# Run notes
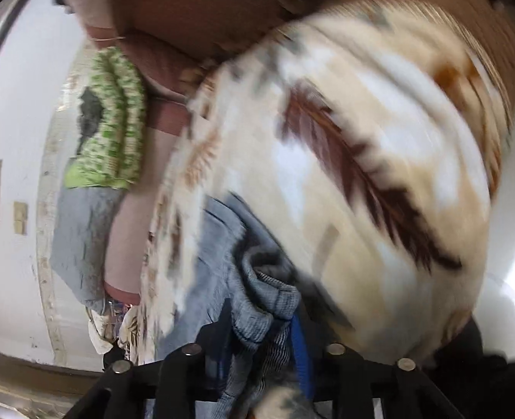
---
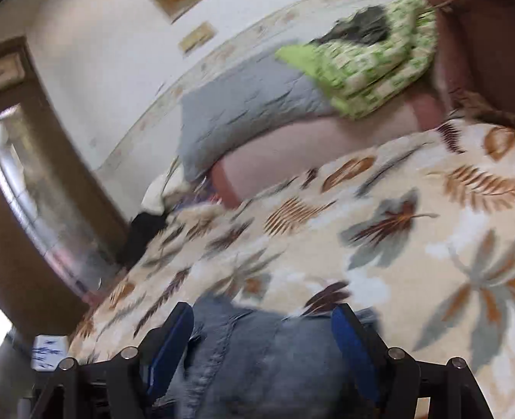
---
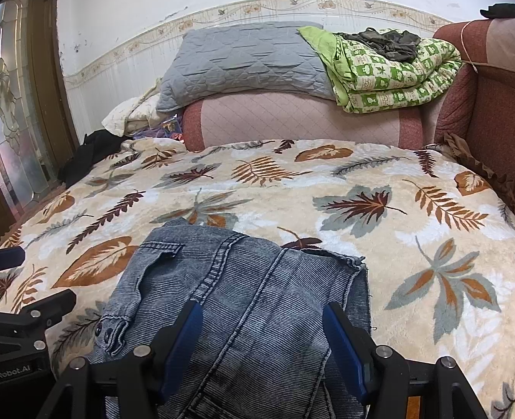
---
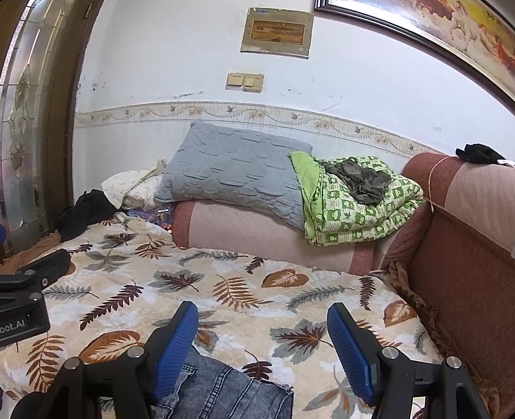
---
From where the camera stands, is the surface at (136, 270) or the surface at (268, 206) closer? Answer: surface at (136, 270)
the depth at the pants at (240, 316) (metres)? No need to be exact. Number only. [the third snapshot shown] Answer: 0.15
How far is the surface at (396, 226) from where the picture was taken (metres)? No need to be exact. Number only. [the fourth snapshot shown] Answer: 0.77
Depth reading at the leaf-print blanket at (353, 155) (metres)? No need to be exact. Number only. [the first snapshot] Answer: 0.14
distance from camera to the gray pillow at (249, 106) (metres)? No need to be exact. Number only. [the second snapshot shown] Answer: 0.68
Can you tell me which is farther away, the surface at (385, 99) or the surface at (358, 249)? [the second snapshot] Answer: surface at (385, 99)
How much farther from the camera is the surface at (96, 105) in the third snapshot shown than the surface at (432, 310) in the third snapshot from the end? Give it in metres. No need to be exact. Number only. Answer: 0.90
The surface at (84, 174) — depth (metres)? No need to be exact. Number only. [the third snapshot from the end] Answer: 1.23
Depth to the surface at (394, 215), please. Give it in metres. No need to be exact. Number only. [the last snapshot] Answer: 0.76
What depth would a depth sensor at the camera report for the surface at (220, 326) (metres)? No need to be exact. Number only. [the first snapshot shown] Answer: 0.10
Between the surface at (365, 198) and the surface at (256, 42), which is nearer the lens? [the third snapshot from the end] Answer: surface at (365, 198)
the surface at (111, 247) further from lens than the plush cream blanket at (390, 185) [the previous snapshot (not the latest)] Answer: nope
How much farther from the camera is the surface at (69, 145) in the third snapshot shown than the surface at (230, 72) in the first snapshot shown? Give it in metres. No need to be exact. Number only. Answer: 0.64
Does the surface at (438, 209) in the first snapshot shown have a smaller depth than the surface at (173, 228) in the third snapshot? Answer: yep
